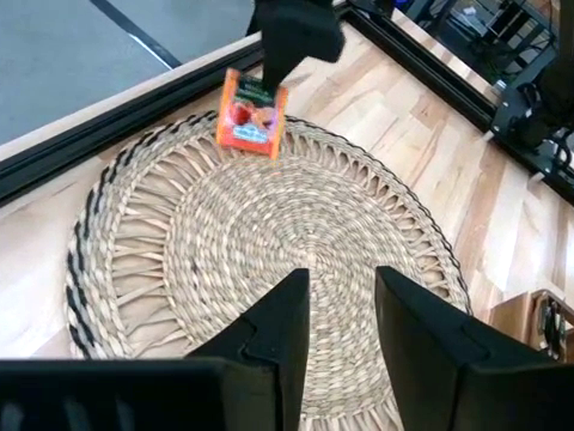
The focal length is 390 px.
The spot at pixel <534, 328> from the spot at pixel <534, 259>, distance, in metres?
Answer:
0.199
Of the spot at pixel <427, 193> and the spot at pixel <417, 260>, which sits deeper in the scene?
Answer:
spot at pixel <427, 193>
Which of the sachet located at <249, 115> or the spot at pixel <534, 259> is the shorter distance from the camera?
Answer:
sachet located at <249, 115>
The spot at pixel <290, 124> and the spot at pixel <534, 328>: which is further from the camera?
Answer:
spot at pixel <290, 124>
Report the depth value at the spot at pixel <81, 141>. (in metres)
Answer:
0.324
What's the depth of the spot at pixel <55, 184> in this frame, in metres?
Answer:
0.305
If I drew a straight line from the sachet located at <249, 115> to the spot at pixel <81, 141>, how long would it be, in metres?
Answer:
0.151
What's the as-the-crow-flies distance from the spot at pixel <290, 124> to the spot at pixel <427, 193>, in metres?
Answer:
0.193
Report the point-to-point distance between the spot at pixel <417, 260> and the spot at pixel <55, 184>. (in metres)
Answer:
0.339
